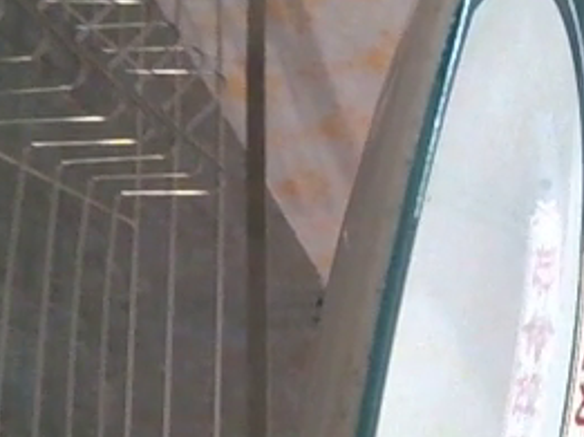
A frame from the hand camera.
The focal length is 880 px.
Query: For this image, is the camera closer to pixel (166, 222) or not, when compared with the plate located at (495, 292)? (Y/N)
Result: N
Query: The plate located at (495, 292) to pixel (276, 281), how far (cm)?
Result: 69 cm
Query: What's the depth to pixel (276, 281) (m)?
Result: 0.86 m
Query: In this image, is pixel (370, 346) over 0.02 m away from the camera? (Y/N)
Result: Y
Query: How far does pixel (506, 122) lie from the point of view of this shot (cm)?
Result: 15 cm
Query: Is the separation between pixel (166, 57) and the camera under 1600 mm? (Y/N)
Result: Y
